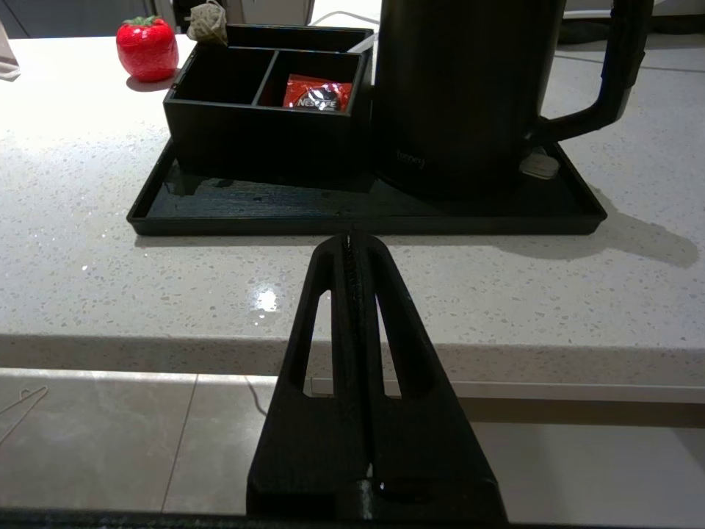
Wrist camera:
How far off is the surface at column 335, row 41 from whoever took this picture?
I'd estimate 44.5 cm.

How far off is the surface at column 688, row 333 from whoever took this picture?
That's 30.1 cm.

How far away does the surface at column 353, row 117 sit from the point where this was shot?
Approximately 36.6 cm.

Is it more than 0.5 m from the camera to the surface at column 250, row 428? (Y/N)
Y.

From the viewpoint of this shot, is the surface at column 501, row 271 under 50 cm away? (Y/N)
Y.

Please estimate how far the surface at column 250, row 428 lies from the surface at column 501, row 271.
My estimate is 94.1 cm.

